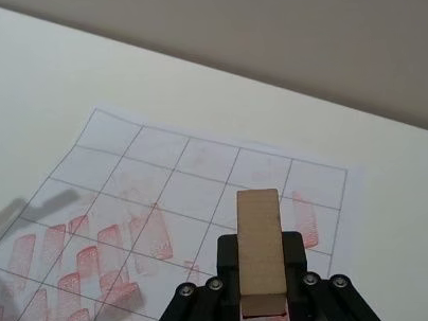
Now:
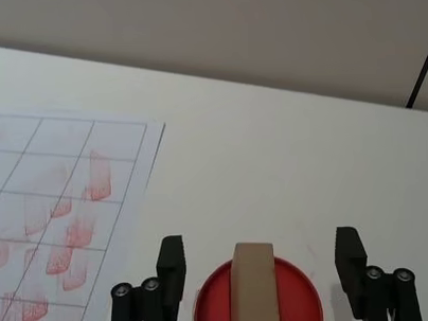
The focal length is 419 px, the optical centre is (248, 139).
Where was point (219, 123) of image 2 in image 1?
[423, 179]
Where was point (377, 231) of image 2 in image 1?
out of view
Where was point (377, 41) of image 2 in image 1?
out of view
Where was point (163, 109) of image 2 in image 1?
[361, 155]
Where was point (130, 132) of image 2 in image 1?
[330, 176]
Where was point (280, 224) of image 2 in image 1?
out of view
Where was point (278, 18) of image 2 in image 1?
out of view
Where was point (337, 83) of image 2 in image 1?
out of view
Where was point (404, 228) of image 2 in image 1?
out of view
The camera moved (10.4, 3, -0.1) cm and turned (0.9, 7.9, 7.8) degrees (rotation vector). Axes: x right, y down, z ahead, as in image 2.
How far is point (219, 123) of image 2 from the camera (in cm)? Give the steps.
Same point in image 1: (423, 179)
Lens distortion: small
Without the rotation = (423, 179) rotated by (-0.9, -7.9, -7.8) degrees = (363, 164)
Disparity in x = 363 - 219 = 144 px
Pixels from centre = 363 - 248 = 115 px
Depth = (focal length * move right - pixels from centre * move ahead) / disparity = (419 * 10.4 - 115 * (-0.1)) / 144 = (4357.6 - (-11.5)) / 144 = 4369.1 / 144 = 30.3 cm
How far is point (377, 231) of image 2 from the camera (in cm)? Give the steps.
Same point in image 1: out of view, so can't triangulate
Estimated depth ~ 25.4 cm
